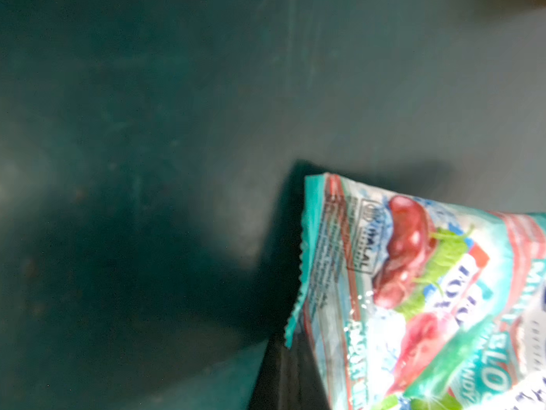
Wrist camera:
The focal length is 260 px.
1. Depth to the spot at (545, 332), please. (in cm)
Estimated at 9.7 centimetres.
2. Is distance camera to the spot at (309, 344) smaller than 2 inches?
no
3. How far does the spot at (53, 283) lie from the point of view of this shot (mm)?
The depth is 55 millimetres.
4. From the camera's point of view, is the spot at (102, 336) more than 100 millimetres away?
no
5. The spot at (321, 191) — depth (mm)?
Looks like 76 millimetres.
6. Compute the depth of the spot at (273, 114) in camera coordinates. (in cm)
6.4 centimetres, roughly.
